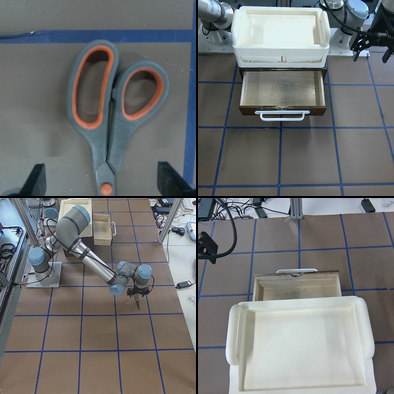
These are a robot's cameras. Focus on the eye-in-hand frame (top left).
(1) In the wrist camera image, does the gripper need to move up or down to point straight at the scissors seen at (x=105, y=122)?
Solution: up
